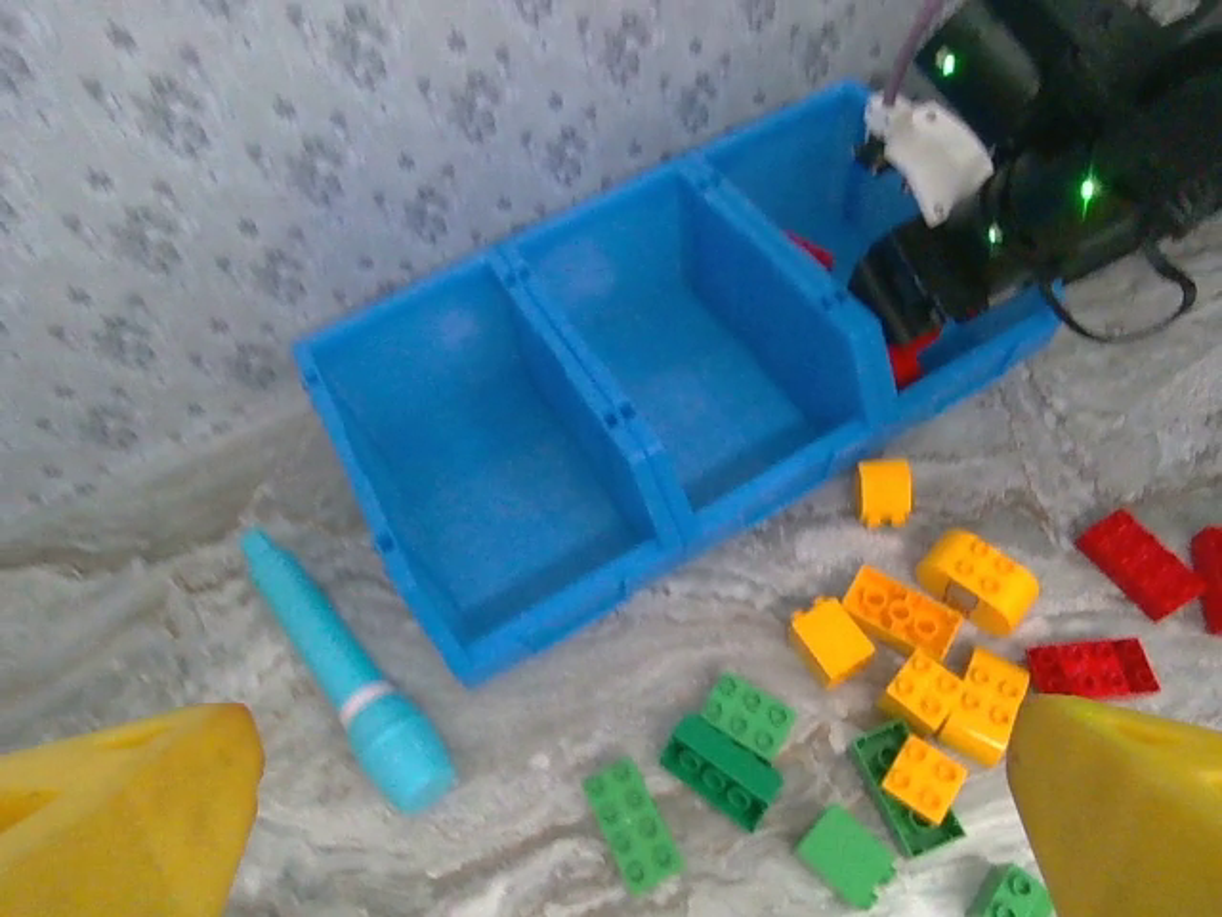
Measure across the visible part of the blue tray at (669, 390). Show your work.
True span ≈ 25.1 cm
Endpoints: (595, 200), (759, 519)
Apparent span = sqrt((759 - 595)^2 + (519 - 200)^2) = 359 px
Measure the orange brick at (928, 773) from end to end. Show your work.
True span ≈ 3.4 cm
Endpoints: (907, 807), (942, 751)
Apparent span = sqrt((942 - 907)^2 + (807 - 751)^2) = 66 px
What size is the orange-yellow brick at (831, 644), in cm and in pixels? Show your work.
True span ≈ 4.3 cm
Endpoints: (807, 612), (854, 674)
Apparent span = sqrt((854 - 807)^2 + (674 - 612)^2) = 78 px
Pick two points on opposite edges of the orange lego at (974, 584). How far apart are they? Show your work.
True span ≈ 4.2 cm
Endpoints: (958, 608), (999, 550)
Apparent span = sqrt((999 - 958)^2 + (608 - 550)^2) = 71 px
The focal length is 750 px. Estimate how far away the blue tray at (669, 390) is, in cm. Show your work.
Distance = focal length * true span / apparent span = 750 * 25.1 / 359 = 52.4 cm
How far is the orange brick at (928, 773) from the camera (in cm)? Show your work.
Distance = focal length * true span / apparent span = 750 * 3.4 / 66 = 38.6 cm
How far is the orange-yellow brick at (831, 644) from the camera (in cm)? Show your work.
Distance = focal length * true span / apparent span = 750 * 4.3 / 78 = 41.3 cm
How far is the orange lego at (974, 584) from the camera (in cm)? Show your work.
Distance = focal length * true span / apparent span = 750 * 4.2 / 71 = 44.4 cm
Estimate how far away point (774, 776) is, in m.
0.402
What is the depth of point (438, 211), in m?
0.564
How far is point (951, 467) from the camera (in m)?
0.515
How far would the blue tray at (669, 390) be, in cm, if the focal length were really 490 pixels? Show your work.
Distance = focal length * true span / apparent span = 490 * 25.1 / 359 = 34.3 cm
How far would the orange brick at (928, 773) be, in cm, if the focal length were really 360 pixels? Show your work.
Distance = focal length * true span / apparent span = 360 * 3.4 / 66 = 18.5 cm
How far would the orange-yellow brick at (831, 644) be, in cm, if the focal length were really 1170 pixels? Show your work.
Distance = focal length * true span / apparent span = 1170 * 4.3 / 78 = 64.5 cm
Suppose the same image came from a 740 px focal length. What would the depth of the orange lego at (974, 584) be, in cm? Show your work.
Distance = focal length * true span / apparent span = 740 * 4.2 / 71 = 43.8 cm
